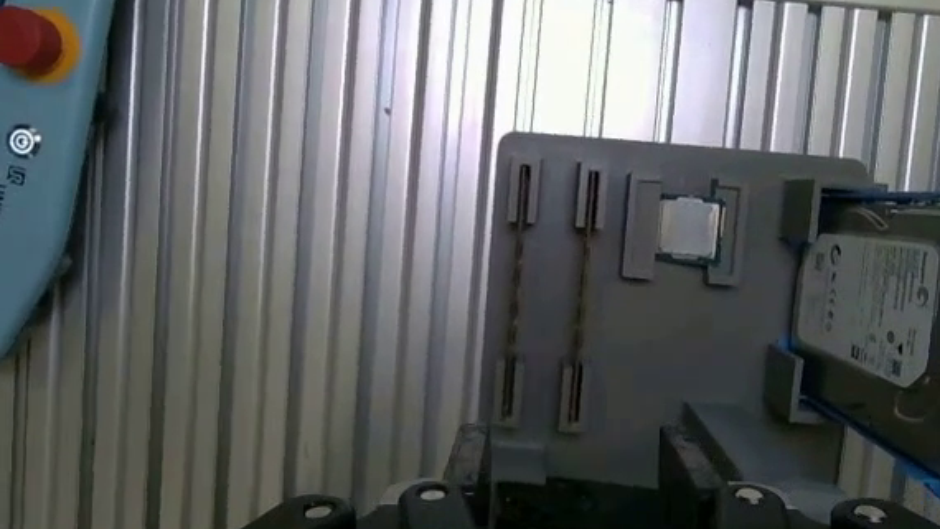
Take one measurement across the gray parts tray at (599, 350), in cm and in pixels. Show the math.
Real size ≈ 17.0 cm
Edge pixels: (487, 305), (789, 325)
Size in the image = √((789 - 487)² + (325 - 305)²) = 303 px
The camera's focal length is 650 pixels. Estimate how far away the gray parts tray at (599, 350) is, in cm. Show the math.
Distance = focal length × real size / size in the image = 650 × 17.0 / 303 = 36.5 cm
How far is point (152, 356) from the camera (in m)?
0.37
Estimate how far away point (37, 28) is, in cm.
30.6
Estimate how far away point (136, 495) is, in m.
0.37
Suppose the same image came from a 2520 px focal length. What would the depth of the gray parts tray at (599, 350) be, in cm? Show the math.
Distance = focal length × real size / size in the image = 2520 × 17.0 / 303 = 141.4 cm
